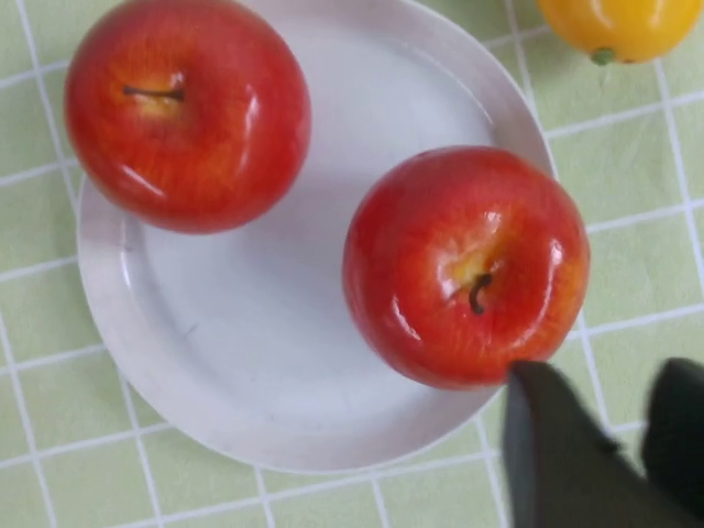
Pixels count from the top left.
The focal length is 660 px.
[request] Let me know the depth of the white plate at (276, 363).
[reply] 27.9 centimetres.
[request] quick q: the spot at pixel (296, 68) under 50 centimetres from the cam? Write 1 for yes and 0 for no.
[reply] 1
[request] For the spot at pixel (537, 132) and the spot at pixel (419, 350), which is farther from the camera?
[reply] The spot at pixel (537, 132).
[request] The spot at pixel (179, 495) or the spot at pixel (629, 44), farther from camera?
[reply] The spot at pixel (179, 495).
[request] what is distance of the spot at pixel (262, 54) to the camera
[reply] 20.9 centimetres.
